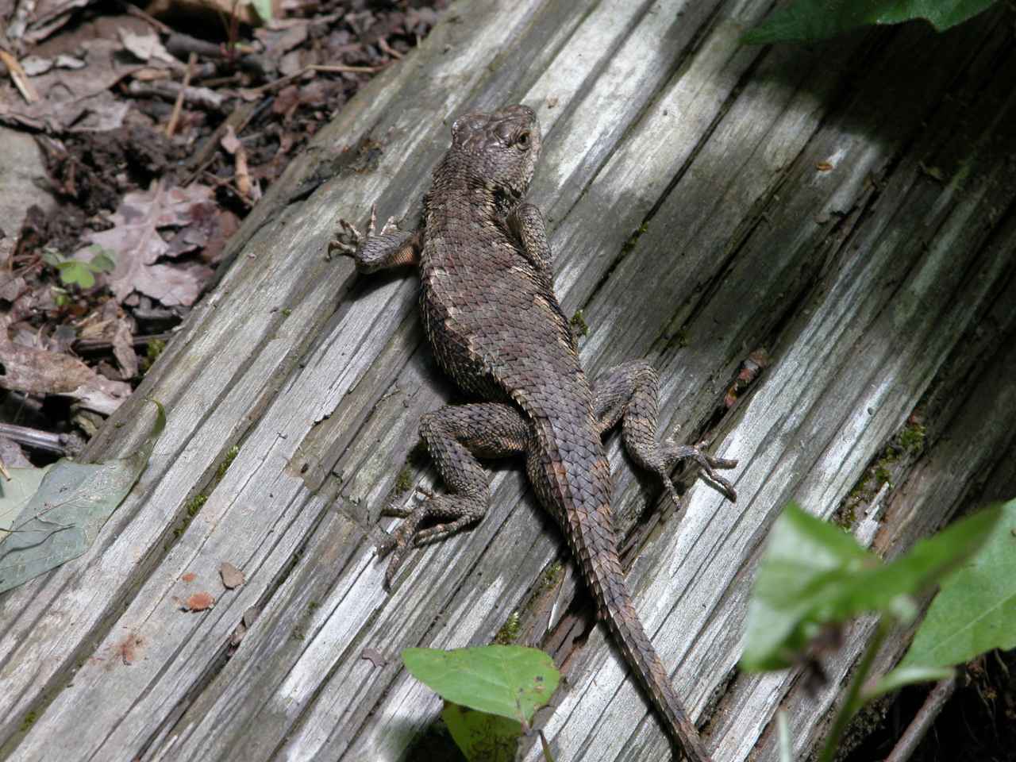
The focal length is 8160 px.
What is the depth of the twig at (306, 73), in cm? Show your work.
Opposite edges: (249, 91), (382, 68)
Actual size ≈ 2.3 cm
Apparent size = sqrt((382 - 249)^2 + (91 - 68)^2) = 135 px
Depth = focal length * actual size / apparent size = 8160 * 2.3 / 135 = 139.0 cm
